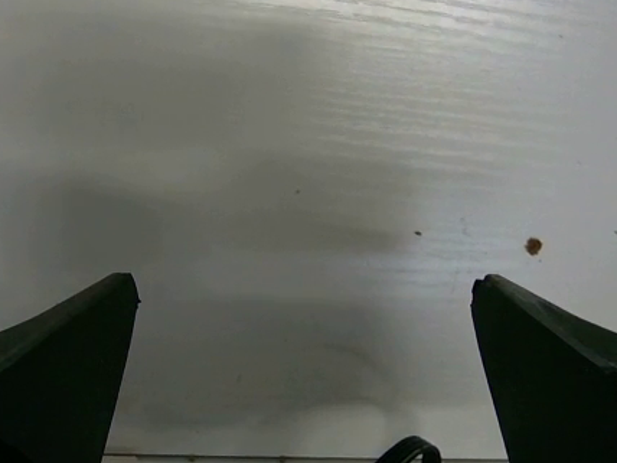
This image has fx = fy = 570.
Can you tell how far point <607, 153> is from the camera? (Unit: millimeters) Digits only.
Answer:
183
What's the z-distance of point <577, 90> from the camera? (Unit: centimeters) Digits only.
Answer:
17.6
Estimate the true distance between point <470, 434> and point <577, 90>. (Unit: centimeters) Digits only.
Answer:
12.9
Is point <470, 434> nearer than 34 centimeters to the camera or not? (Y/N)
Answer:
Y
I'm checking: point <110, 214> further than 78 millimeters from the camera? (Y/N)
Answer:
Y
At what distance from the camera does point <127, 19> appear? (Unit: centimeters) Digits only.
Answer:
16.1
